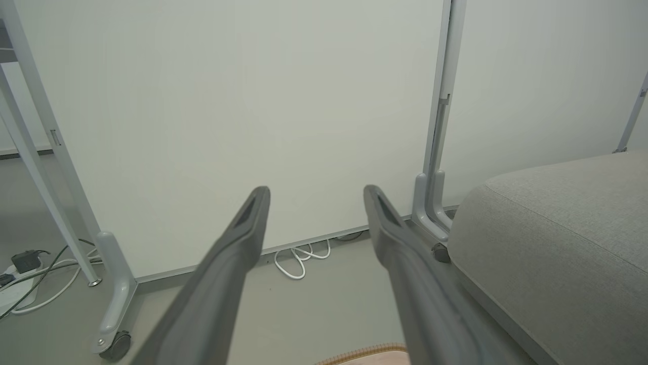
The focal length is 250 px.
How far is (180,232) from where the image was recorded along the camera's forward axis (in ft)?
2.221

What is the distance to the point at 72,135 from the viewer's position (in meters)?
0.521

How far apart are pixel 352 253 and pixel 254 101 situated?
0.584 meters

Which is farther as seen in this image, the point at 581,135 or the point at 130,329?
the point at 581,135

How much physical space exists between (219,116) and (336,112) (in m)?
0.303

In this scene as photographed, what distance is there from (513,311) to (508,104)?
0.702 metres

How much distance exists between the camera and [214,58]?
552 mm

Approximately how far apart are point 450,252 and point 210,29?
79.7 centimetres

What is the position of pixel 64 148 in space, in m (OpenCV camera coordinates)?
(-0.580, -0.058, 0.523)

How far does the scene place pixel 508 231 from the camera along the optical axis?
1.583ft

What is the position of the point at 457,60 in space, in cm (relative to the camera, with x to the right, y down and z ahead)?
(40.4, -34.4, 73.7)

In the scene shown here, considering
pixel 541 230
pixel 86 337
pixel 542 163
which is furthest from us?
pixel 542 163

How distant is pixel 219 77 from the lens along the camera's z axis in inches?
22.39

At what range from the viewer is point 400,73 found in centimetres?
69.9

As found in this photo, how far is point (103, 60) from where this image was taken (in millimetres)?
490

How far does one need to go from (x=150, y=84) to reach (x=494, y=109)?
1029 mm

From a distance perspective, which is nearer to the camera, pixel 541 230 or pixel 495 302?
pixel 541 230

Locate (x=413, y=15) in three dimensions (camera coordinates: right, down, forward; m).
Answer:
(0.239, -0.424, 0.649)

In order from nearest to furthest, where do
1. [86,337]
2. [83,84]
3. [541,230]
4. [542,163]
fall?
[541,230]
[83,84]
[86,337]
[542,163]

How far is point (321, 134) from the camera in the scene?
69.5cm

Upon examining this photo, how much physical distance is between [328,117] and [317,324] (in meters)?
0.544

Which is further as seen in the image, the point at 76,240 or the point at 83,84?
the point at 76,240

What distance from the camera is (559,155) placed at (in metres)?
1.059
